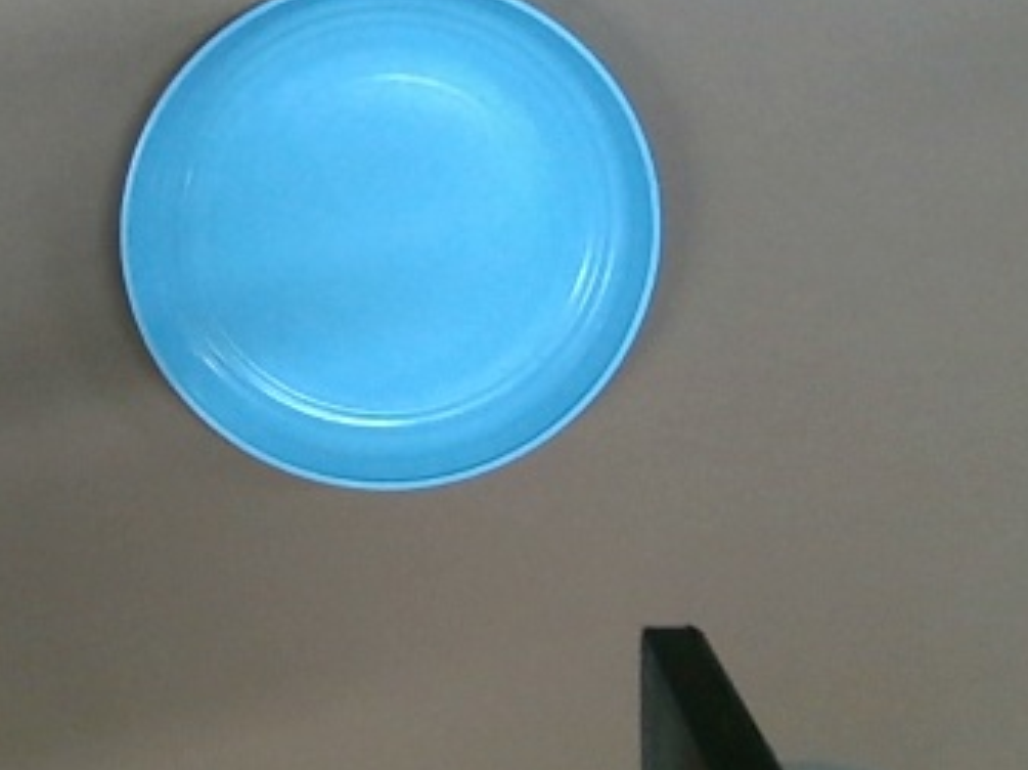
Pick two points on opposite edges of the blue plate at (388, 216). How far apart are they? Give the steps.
Real size: about 19.8 cm
Opposite edges: (121, 230), (658, 230)
Size in pixels = 658 - 121 = 537 px
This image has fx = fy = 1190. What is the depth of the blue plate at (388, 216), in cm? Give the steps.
Distance = focal length * real size / size in pixels = 1190 * 19.8 / 537 = 43.9 cm
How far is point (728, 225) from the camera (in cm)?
46.5
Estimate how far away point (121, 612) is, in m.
0.49
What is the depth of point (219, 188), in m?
0.45
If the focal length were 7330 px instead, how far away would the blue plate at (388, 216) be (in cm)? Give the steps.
Distance = focal length * real size / size in pixels = 7330 * 19.8 / 537 = 270.3 cm
